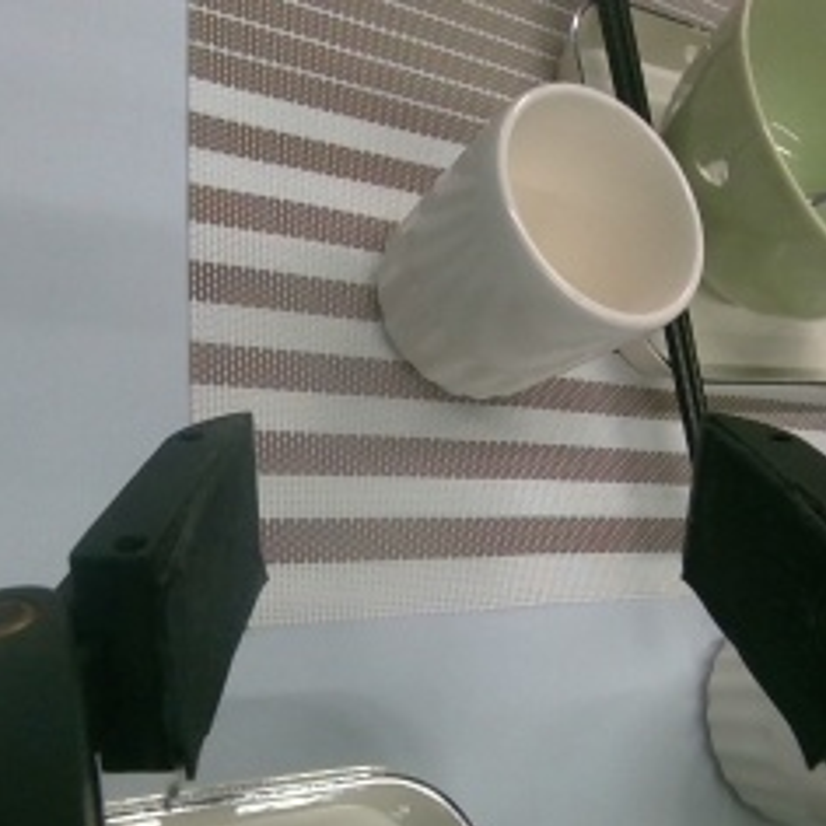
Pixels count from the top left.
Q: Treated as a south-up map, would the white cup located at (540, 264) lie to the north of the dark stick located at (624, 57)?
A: yes
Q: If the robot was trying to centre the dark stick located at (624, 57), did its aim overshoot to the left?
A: yes
